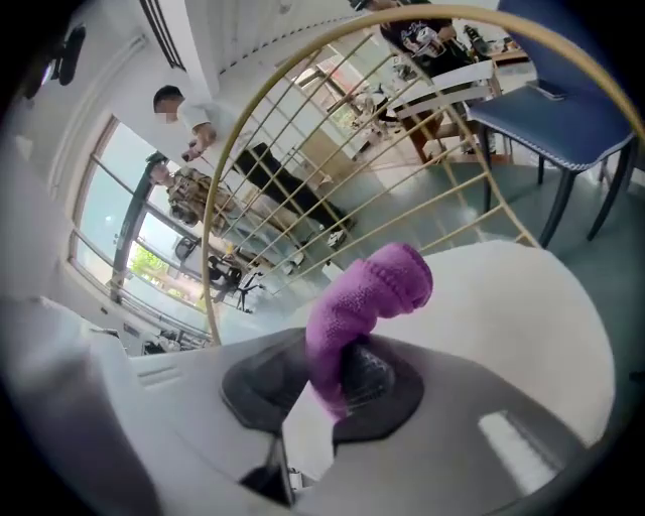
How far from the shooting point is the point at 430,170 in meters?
0.844

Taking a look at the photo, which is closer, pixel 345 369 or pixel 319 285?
pixel 345 369

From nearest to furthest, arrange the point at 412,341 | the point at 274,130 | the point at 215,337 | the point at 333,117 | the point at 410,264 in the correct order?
the point at 410,264
the point at 412,341
the point at 215,337
the point at 274,130
the point at 333,117

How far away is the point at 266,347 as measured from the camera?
0.066 m

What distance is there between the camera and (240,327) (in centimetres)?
182.3

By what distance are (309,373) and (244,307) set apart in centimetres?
214.3

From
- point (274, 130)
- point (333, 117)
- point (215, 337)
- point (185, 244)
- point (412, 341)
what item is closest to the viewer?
point (412, 341)

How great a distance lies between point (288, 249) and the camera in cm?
144.8

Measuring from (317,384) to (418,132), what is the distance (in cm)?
126.9

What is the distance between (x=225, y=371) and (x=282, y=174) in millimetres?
1078

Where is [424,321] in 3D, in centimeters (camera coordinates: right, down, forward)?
(9.9, 6.8, 13.1)

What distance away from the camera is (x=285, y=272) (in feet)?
4.931

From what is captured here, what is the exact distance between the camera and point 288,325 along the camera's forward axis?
10.34 inches

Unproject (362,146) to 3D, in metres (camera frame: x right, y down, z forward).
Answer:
(0.700, -2.099, 2.558)

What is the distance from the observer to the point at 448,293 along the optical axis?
0.124 meters

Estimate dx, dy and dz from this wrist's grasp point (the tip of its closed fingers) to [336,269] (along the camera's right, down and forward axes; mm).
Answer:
(71, 44, 869)

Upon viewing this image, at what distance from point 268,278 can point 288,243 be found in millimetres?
708

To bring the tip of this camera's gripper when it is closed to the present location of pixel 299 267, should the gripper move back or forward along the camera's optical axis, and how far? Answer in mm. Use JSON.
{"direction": "forward", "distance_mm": 1336}

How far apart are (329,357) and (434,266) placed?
14.9 centimetres

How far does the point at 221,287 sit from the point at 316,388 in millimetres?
1966

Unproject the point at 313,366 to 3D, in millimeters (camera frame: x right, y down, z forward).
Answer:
(-8, 69, 82)

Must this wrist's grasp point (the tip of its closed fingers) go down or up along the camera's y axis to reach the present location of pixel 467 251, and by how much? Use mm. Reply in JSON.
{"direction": "up", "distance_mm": 56}

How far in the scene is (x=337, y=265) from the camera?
1.005m

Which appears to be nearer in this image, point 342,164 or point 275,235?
point 275,235

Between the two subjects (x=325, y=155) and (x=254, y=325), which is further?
(x=325, y=155)

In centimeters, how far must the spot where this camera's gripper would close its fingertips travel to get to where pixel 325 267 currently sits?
97.3

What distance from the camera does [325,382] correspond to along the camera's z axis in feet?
0.281
